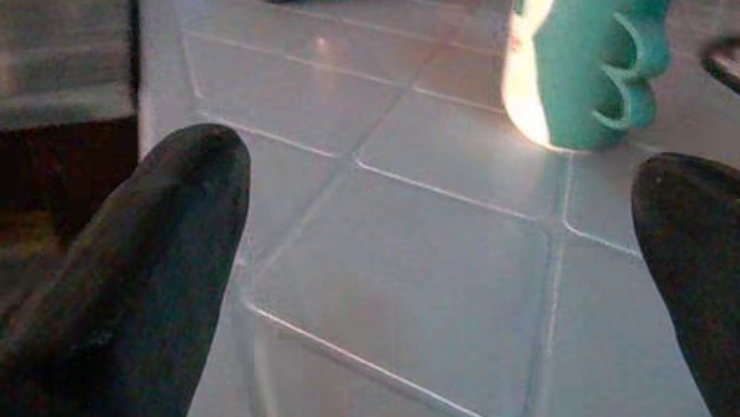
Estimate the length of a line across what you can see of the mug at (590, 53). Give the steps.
Physical size ≈ 8.4 cm
Edge pixels: (507, 44), (666, 63)
Apparent size = sqrt((666 - 507)^2 + (63 - 44)^2) = 160 px
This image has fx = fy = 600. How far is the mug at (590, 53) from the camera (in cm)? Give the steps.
Depth = focal length * physical size / apparent size = 600 * 8.4 / 160 = 31.5 cm
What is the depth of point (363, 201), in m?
0.277
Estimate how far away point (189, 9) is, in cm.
54.9
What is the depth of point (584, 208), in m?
0.281
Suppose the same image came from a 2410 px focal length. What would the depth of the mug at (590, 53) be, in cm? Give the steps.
Depth = focal length * physical size / apparent size = 2410 * 8.4 / 160 = 126.5 cm
